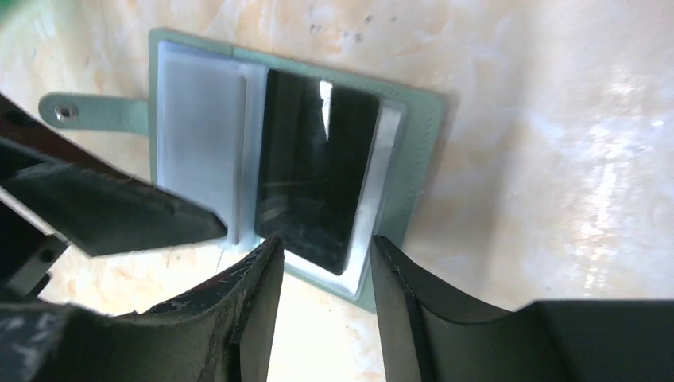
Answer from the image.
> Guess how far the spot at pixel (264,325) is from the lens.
The camera is 108 mm from the spot at pixel (264,325).
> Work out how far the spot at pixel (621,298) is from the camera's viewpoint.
Depth: 120 mm.
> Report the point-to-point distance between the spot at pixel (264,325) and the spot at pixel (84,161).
Estimated: 85 mm.
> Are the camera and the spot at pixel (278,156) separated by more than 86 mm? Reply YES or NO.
YES
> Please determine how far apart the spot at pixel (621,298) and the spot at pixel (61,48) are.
About 329 mm, straight-line.
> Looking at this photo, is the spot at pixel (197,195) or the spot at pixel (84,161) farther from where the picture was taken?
Looks like the spot at pixel (197,195).
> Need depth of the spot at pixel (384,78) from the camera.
The depth is 136 mm.
